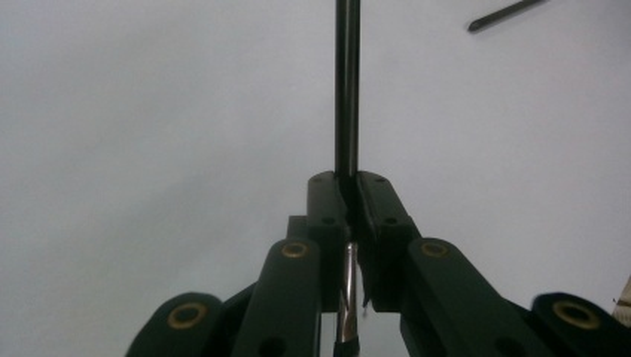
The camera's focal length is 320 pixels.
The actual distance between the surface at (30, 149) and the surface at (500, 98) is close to 10.5 inches.
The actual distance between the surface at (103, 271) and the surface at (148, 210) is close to 1.1 inches.
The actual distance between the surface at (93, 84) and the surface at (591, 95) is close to 13.2 inches.
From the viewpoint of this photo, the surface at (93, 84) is 6.0 inches away.
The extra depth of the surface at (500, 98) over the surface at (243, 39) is 1.6 inches.
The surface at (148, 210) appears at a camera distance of 5.6 inches.
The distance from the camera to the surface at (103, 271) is 5.1 inches.
